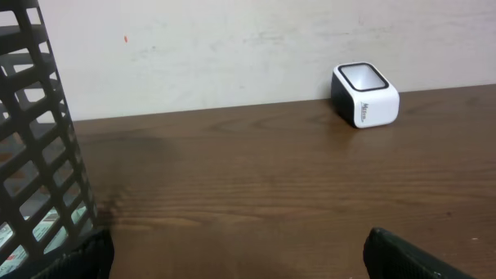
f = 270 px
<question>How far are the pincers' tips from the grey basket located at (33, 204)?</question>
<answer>17.6 cm</answer>
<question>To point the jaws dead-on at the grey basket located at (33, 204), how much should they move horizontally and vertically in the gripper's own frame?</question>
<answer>14.7 cm to the left, 4.9 cm down</answer>
